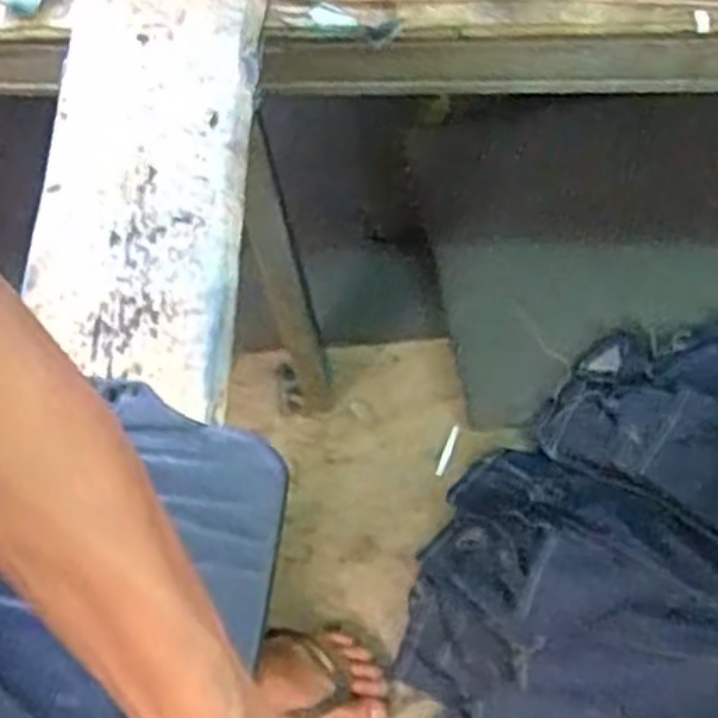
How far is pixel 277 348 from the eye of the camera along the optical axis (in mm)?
1380

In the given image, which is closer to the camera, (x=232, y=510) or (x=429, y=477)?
(x=232, y=510)

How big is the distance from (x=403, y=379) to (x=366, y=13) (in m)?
0.80

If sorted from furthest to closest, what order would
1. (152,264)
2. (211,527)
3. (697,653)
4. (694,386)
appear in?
(694,386) > (697,653) > (152,264) > (211,527)

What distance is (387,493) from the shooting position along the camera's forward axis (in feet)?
4.47

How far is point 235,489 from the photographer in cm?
51.5

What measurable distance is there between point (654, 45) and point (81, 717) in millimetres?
548

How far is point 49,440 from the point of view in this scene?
0.37 m

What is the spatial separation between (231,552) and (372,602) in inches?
33.27

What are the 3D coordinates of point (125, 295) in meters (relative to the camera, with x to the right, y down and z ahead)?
(-0.135, -0.038, 0.568)

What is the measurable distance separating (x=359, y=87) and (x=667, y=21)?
0.23 m

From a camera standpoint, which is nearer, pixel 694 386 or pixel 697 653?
pixel 697 653

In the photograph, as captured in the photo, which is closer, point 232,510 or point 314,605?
point 232,510

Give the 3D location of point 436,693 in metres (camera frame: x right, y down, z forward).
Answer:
(0.092, 0.394, 1.260)

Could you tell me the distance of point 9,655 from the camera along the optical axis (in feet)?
1.60

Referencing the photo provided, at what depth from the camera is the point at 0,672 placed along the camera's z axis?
0.49m

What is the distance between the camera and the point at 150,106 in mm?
614

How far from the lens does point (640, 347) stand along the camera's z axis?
1327 mm

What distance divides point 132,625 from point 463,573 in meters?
0.94

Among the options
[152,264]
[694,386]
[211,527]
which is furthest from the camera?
[694,386]

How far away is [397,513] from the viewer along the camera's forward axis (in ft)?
4.43

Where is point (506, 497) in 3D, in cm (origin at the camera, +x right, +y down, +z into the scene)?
(18.9, 17.3, 130.9)

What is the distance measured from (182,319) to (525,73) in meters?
0.33
